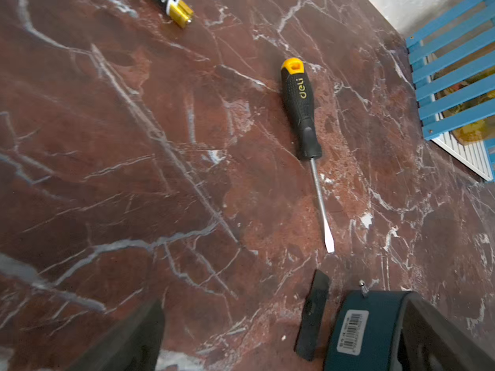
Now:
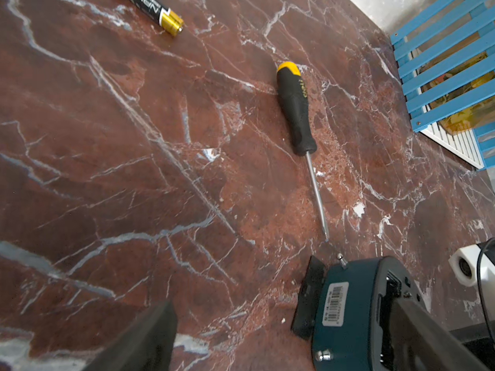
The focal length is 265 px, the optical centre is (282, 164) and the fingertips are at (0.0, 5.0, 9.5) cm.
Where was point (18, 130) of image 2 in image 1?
[7, 122]
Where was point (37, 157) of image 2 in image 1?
[27, 153]
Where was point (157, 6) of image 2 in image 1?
out of view
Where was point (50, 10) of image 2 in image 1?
out of view
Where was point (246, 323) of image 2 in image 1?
[245, 341]
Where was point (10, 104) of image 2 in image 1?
[0, 92]
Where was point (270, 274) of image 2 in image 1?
[272, 288]
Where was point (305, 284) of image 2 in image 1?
[309, 301]
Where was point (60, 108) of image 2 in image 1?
[55, 99]
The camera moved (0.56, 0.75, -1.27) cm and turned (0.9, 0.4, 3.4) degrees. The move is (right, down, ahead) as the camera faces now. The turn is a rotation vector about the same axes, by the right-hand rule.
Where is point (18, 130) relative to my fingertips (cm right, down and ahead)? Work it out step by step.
Same point in image 1: (7, 122)
Lens distortion: small
With the camera's turn undone = (7, 122) rotated by (-0.9, -0.4, -3.4) degrees = (2, 142)
Parallax in x = 2 − 18 = -16 px
Pixels from centre = 2 − 282 = -280 px
Depth = (focal length × move right − pixels from centre × move ahead) ÷ parallax = (265 × 0.56 − (-280) × (-1.27)) ÷ (-16) = (148.4 − 355.6) ÷ (-16) = -207.2 ÷ (-16) = 12.9 cm
Right of the camera = (x − centre x) × depth ÷ focal length = (18 − 282) × 12.9 ÷ 265 = -12.9 cm
Down from the camera = (y − centre y) × depth ÷ focal length = (130 − 164) × 12.9 ÷ 265 = -1.7 cm
Offset = (right, down, depth) − fingertips = (-12.9, -1.7, 12.9) − (0.0, 5.0, 9.5) = (-12.9, -6.7, 3.4) cm
Between the fingers? no
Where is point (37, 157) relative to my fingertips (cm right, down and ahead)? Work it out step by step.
Same point in image 1: (27, 153)
Lens distortion: small
With the camera's turn undone = (27, 153) rotated by (-0.9, -0.4, -3.4) degrees = (23, 172)
Parallax in y = 172 − 157 = 15 px
Pixels from centre = 172 − 164 = 8 px
Depth = (focal length × move down − pixels from centre × move ahead) ÷ parallax = (265 × 0.75 − 8 × (-1.27)) ÷ 15 = (198.75 − (-10.16)) ÷ 15 = 208.91 ÷ 15 = 13.9 cm
Right of the camera = (x − centre x) × depth ÷ focal length = (37 − 282) × 13.9 ÷ 265 = -12.9 cm
Down from the camera = (y − centre y) × depth ÷ focal length = (157 − 164) × 13.9 ÷ 265 = -0.4 cm
Offset = (right, down, depth) − fingertips = (-12.9, -0.4, 13.9) − (0.0, 5.0, 9.5) = (-12.9, -5.4, 4.4) cm
Between the fingers? no
